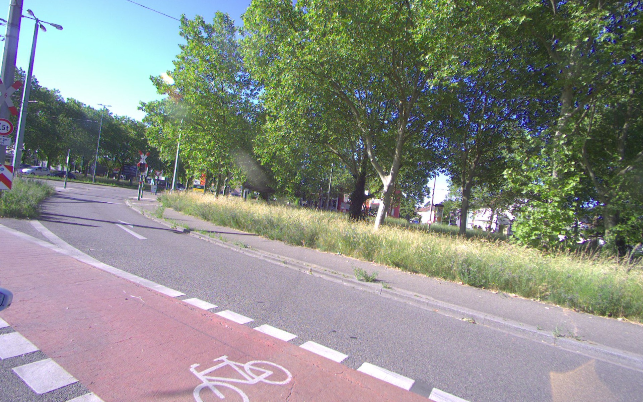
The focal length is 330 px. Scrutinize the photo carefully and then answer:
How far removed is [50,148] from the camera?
203 feet

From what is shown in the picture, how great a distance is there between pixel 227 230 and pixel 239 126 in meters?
14.8

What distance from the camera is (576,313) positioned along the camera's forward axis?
6.61 m

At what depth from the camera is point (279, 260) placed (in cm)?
895

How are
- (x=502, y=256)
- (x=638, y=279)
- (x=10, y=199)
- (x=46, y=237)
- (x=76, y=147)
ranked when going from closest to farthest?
(x=638, y=279), (x=46, y=237), (x=502, y=256), (x=10, y=199), (x=76, y=147)

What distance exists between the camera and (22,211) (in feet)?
34.6

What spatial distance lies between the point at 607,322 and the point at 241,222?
1209cm

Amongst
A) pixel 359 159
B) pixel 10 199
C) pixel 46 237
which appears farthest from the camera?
pixel 359 159

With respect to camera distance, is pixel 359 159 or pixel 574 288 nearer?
pixel 574 288

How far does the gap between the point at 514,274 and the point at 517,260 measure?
121cm

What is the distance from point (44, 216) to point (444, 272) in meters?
13.4

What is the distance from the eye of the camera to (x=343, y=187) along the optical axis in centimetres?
6252

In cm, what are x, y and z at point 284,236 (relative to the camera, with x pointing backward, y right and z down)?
(-1246, -145, 96)

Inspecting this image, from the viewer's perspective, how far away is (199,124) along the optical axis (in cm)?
2546

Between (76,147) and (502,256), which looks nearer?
(502,256)

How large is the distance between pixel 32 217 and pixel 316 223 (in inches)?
363

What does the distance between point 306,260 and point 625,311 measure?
6.97 m

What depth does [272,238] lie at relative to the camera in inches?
494

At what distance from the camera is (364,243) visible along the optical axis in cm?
1066

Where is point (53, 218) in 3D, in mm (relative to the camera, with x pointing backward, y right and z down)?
(-11642, -9479, 278)

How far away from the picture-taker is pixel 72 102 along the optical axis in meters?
69.0

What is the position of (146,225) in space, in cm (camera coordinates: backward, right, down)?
(-1342, -718, 60)
